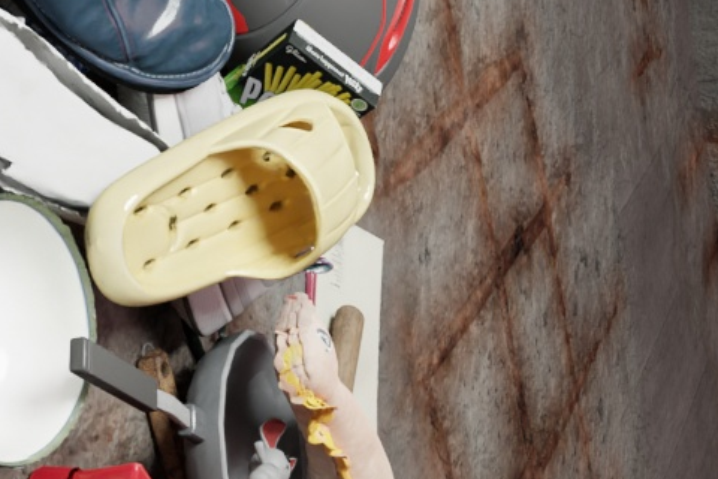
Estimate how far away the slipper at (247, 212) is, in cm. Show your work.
Edge pixels: (92, 279), (369, 141)
Real size across the line of sight ≈ 20.1 cm
Apparent size = √((369 − 92)² + (279 − 141)²) = 309 px
Focal length ≈ 1370 px
Distance from the camera = focal length × real size ÷ apparent size = 1370 × 20.1 ÷ 309 = 89.1 cm
